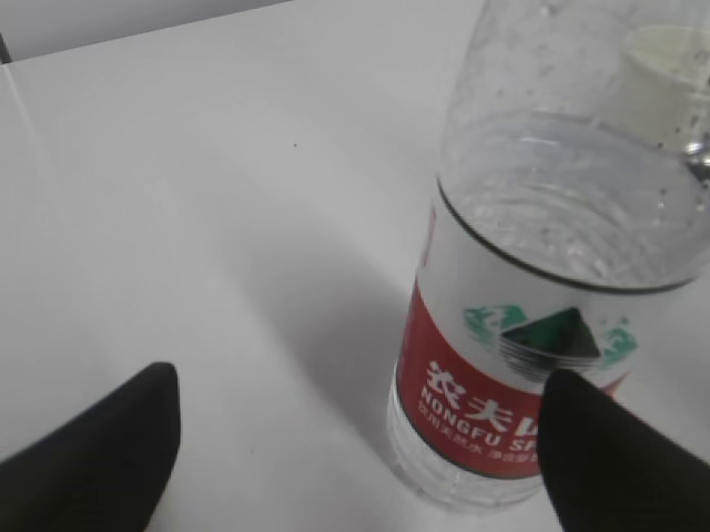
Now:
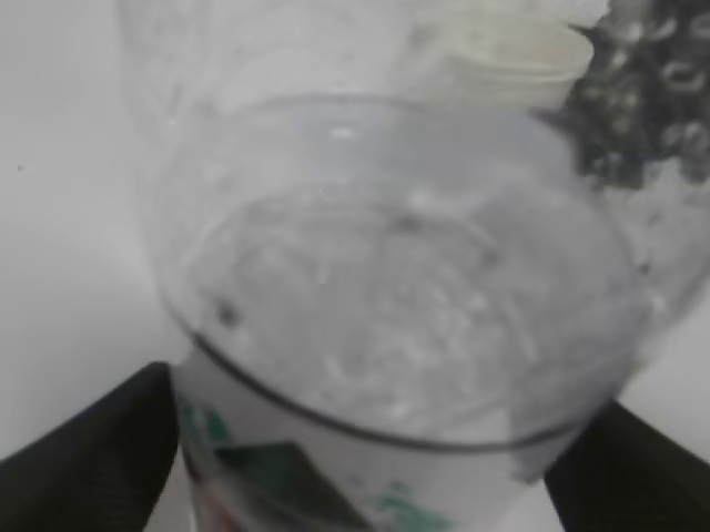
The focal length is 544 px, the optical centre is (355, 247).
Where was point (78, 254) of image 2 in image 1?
[339, 204]
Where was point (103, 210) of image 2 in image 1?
[354, 175]
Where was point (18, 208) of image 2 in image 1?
[298, 169]
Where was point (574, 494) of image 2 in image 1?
on the gripper
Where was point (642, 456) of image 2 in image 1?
on the gripper
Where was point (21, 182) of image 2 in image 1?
[298, 150]
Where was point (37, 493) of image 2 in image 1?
on the gripper
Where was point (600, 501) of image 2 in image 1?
on the gripper
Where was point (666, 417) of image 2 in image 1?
out of view
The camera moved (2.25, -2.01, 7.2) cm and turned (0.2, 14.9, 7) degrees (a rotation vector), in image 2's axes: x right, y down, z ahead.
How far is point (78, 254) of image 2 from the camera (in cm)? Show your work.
Match in image 1: (339, 204)
Lens distortion: small
Corrected for the turn = (339, 204) rotated by (-0.2, -14.9, -7) degrees = (188, 215)
Parallax in x = 188 − 78 = 110 px
Pixels from centre = 188 − 355 = -167 px
Depth = (focal length × move right − pixels from centre × move ahead) / parallax = (544 × 2.25 − (-167) × 7.2) / 110 = (1224 − (-1202.4)) / 110 = 2426.4 / 110 = 22.1 cm
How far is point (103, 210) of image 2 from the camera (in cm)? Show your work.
Match in image 1: (354, 175)
Lens distortion: small
Corrected for the turn = (354, 175) rotated by (-0.2, -14.9, -7) degrees = (200, 184)
Parallax in x = 200 − 103 = 97 px
Pixels from centre = 200 − 355 = -155 px
Depth = (focal length × move right − pixels from centre × move ahead) / parallax = (544 × 2.25 − (-155) × 7.2) / 97 = (1224 − (-1116)) / 97 = 2340 / 97 = 24.1 cm
